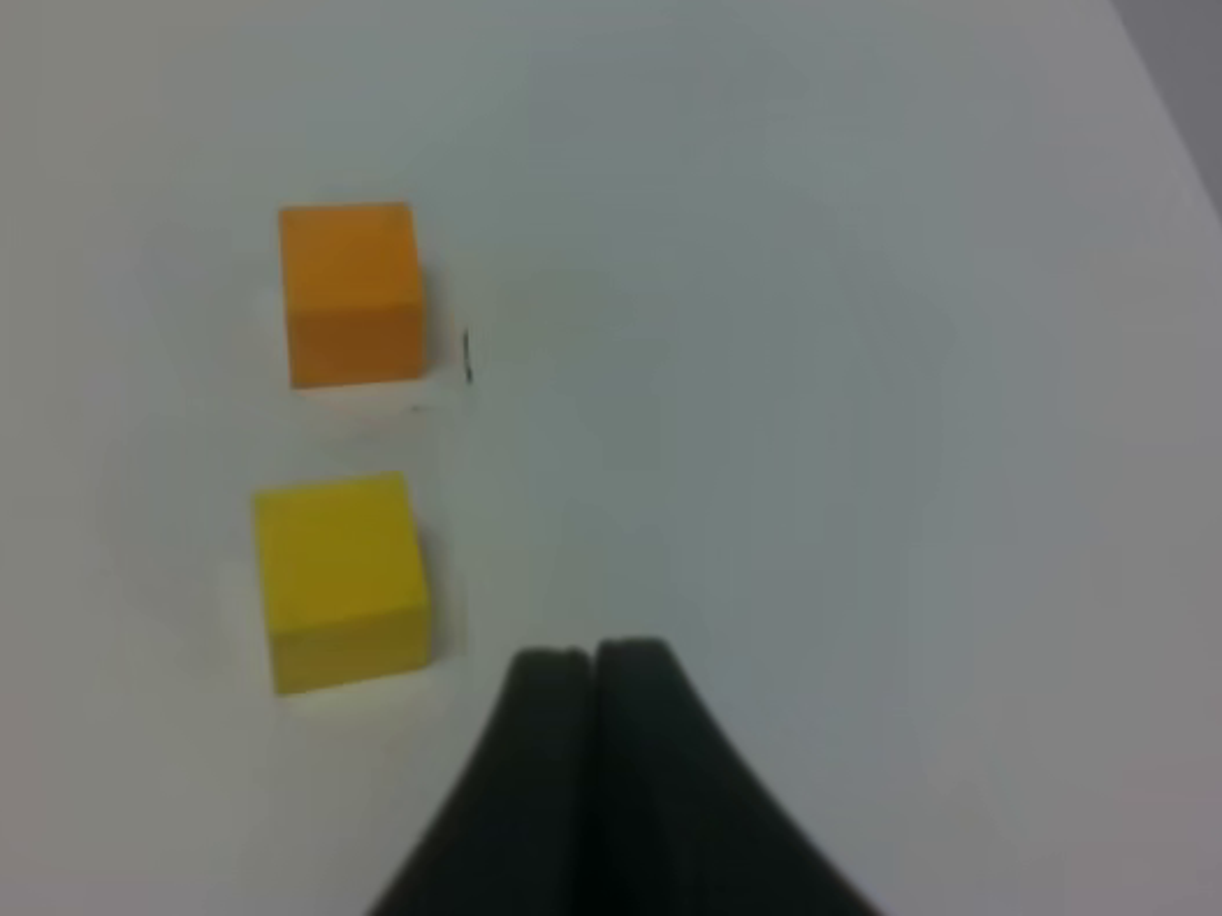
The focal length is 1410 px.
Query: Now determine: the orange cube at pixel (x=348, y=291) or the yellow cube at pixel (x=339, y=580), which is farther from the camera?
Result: The orange cube is further.
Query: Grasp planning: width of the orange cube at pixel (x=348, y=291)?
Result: 1.6in
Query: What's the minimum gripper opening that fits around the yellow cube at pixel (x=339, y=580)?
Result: It measures about 1.6in.
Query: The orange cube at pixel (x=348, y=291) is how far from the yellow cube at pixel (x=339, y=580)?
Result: Straight line: 3.7in.
